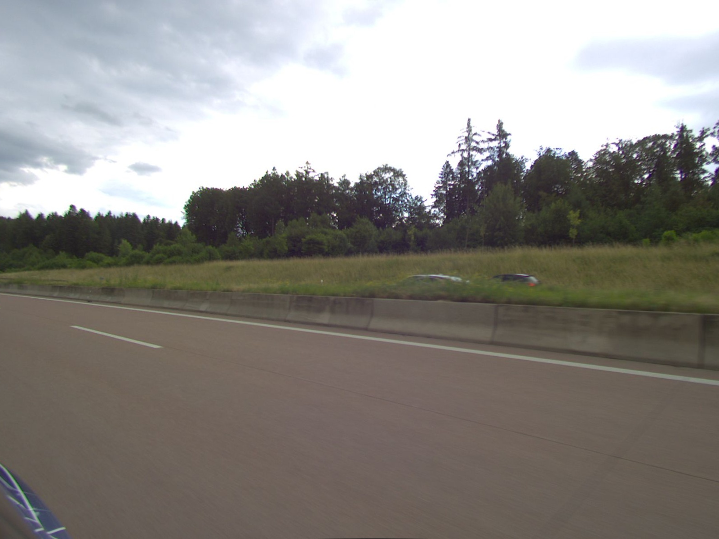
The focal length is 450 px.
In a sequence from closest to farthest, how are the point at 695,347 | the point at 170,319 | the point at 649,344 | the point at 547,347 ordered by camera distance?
the point at 695,347 < the point at 649,344 < the point at 547,347 < the point at 170,319

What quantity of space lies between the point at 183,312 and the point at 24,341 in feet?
25.6

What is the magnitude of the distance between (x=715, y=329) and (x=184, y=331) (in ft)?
37.6

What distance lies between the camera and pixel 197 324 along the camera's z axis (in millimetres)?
13686

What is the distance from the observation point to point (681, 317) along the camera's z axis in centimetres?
699

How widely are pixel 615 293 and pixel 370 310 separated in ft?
18.5

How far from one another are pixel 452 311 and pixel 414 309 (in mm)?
1053

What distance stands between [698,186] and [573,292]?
81648 mm

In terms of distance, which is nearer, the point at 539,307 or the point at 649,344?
the point at 649,344

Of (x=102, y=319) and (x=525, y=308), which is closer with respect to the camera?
(x=525, y=308)

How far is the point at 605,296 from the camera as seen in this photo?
28.5 feet

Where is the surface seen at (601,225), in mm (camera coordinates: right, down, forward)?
(30310, -5346, 55169)

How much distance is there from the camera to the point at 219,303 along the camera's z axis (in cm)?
1700

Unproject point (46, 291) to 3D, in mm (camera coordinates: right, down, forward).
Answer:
(-23237, 1571, 34165)

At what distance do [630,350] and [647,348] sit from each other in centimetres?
24

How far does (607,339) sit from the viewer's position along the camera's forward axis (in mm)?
7683

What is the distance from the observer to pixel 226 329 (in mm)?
12380

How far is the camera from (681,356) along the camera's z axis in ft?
22.4

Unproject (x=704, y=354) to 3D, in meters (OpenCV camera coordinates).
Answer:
(5.23, 1.26, 6.61)

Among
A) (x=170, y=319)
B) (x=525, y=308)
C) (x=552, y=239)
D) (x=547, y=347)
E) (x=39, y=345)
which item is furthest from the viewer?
(x=552, y=239)

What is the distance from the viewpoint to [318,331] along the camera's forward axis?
11.7 metres

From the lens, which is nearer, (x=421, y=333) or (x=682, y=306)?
(x=682, y=306)

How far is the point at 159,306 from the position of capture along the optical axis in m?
20.4
